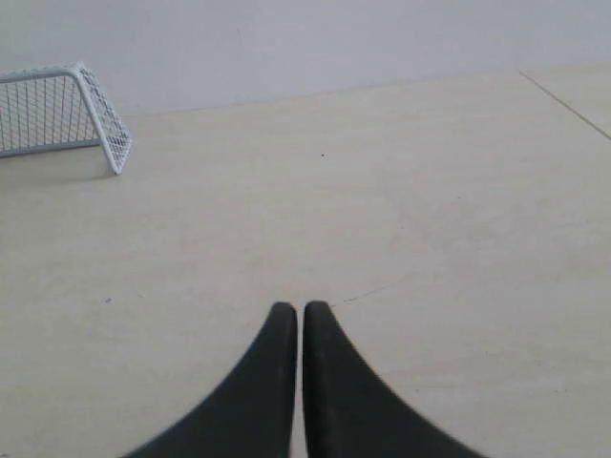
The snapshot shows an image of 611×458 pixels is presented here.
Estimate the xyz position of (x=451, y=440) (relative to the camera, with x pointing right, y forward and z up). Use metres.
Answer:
(0.020, 0.064, -0.031)

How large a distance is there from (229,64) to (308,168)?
23.2cm

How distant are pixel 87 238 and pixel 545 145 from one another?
0.485 meters

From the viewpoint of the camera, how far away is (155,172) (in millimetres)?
552

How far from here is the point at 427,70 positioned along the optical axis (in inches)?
27.19

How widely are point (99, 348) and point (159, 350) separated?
4.6 cm

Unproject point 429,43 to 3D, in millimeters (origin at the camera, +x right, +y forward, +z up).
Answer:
(176, 666, 236)

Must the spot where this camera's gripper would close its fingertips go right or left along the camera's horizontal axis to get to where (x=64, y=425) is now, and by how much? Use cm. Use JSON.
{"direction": "left", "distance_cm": 14.8}

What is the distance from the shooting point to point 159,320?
36.0 cm

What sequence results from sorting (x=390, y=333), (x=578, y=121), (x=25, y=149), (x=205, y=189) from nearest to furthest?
(x=390, y=333), (x=205, y=189), (x=578, y=121), (x=25, y=149)

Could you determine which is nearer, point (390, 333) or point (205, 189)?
point (390, 333)

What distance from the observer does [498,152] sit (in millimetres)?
514

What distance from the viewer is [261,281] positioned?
0.383 metres

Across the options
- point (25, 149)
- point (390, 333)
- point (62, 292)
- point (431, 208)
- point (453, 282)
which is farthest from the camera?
point (25, 149)

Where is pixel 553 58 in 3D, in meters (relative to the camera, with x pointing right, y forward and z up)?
(0.365, 0.696, 0.223)

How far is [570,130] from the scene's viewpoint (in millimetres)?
539

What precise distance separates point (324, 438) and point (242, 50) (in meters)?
0.638

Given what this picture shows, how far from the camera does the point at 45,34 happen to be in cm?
61.2

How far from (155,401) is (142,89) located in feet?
1.602

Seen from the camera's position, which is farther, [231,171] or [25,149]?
[25,149]

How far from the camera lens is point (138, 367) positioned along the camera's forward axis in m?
0.326

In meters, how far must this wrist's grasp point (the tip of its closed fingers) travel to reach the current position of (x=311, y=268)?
0.271

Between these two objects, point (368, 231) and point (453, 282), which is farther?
point (368, 231)

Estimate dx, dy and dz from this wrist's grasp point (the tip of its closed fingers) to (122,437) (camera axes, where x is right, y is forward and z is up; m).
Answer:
(-0.108, 0.165, -0.104)

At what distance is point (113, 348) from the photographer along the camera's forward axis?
1.120 feet

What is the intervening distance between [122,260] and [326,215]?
19.0 cm

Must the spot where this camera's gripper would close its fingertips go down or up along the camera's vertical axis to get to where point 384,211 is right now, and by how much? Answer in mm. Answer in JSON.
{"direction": "up", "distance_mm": 31}
